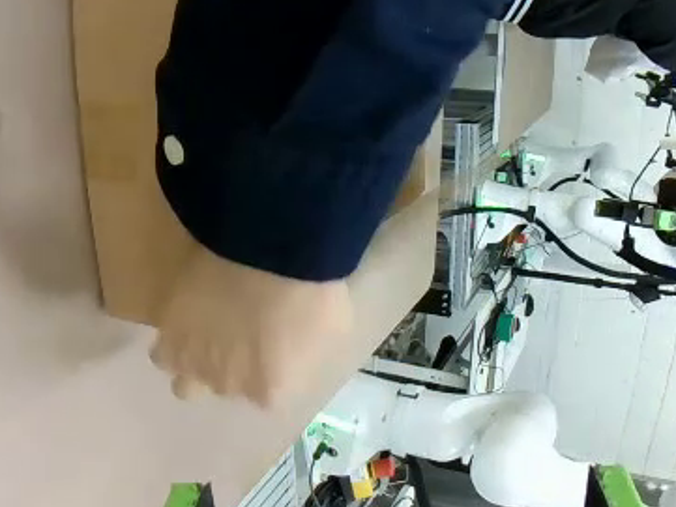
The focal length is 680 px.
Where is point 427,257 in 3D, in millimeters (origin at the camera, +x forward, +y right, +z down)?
(1103, 146, 6)

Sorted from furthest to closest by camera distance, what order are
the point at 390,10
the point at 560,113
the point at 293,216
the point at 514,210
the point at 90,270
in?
the point at 560,113 → the point at 514,210 → the point at 90,270 → the point at 293,216 → the point at 390,10

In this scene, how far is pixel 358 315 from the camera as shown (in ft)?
2.81

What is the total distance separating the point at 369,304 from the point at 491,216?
3.931ft

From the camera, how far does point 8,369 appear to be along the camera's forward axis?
1.174 feet

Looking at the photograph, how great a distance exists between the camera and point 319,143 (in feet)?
0.82

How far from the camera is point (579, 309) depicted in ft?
11.38

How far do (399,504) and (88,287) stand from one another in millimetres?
1085

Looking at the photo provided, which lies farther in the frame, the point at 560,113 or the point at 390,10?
the point at 560,113

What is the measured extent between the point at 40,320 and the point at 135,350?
0.10 m

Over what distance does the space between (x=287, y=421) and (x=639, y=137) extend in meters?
2.75

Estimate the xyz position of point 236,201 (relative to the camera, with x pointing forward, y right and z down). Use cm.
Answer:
(26.8, -4.0, -2.1)

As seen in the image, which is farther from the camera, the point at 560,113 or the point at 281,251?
the point at 560,113

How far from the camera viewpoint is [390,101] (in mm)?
245

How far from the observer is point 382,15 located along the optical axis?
0.723 feet

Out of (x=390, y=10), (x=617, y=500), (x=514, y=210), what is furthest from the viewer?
(x=514, y=210)

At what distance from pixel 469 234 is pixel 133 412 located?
160.0 cm

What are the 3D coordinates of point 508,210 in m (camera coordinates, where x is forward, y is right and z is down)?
(1.926, 0.492, -0.127)

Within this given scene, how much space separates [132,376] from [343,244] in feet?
0.84

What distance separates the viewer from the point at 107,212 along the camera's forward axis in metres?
0.39

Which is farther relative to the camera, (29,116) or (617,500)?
(29,116)

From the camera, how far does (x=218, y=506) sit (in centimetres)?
59.8

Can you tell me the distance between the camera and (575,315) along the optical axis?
11.443 feet
